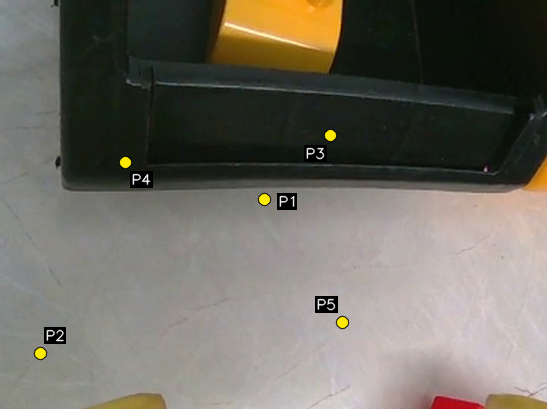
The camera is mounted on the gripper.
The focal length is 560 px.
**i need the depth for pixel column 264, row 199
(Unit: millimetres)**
Approximately 158 mm.

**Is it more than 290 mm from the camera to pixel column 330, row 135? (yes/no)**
no

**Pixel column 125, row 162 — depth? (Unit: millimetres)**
Close to 107 mm.

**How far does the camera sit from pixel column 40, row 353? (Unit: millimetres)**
Estimated at 131 mm.

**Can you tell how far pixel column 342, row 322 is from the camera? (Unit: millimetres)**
About 160 mm.

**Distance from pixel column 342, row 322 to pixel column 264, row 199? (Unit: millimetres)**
They're about 42 mm apart.

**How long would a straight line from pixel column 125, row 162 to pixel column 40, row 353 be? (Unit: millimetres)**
I'd say 55 mm.

